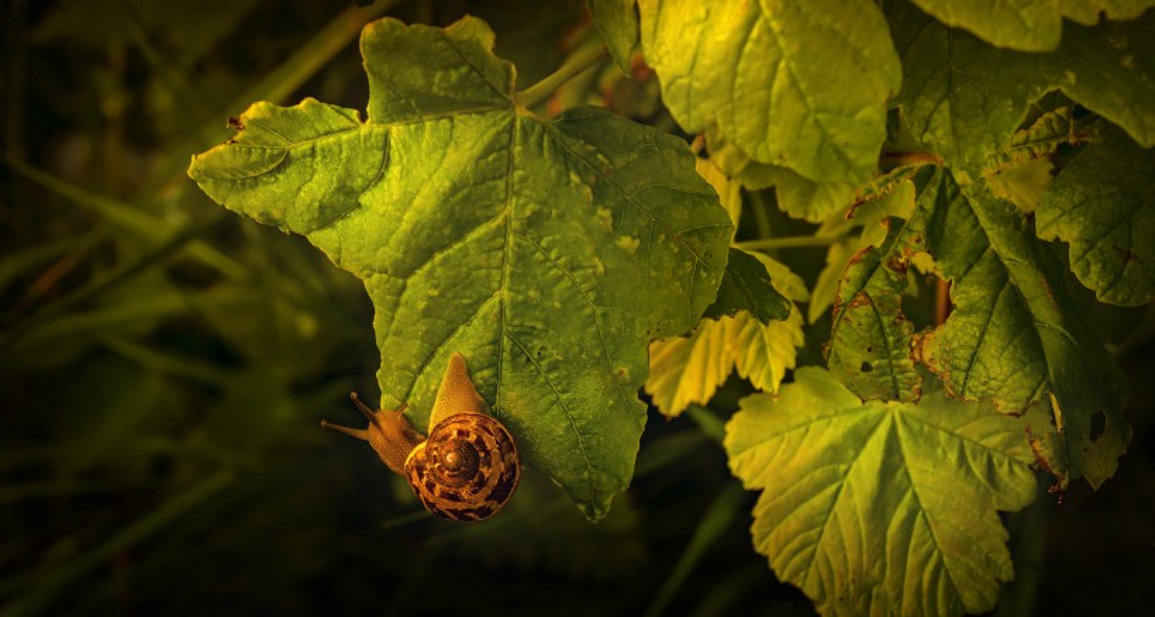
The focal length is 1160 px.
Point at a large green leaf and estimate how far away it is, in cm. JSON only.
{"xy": [493, 238], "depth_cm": 27.3}
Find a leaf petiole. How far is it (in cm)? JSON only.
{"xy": [561, 75], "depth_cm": 28.8}
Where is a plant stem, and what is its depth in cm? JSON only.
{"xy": [788, 242], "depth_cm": 31.8}
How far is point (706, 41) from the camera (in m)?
0.250
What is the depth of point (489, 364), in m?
0.273
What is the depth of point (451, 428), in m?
0.274
